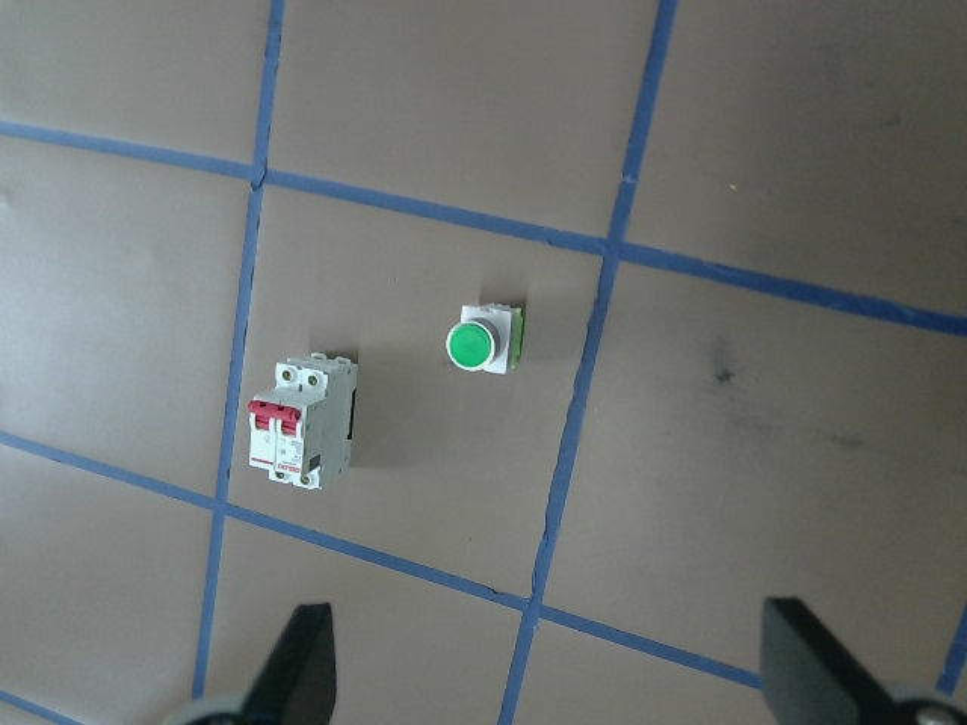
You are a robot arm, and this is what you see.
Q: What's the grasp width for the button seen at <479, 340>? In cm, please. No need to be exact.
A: 3 cm
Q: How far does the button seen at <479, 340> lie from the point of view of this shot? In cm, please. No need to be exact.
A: 38 cm
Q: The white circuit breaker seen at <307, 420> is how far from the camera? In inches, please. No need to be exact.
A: 16 in
